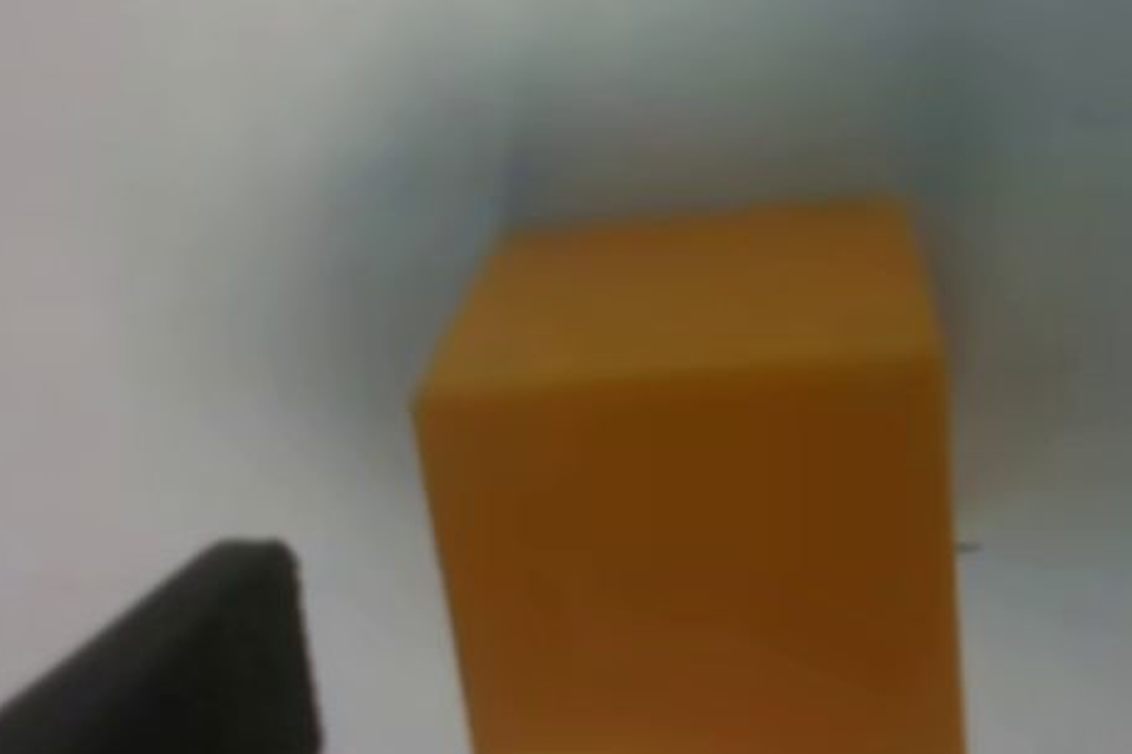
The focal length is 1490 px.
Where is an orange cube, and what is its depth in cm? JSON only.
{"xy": [703, 487], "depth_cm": 11.8}
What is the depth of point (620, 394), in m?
0.116
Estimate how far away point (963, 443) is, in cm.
16.2
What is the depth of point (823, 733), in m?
0.123
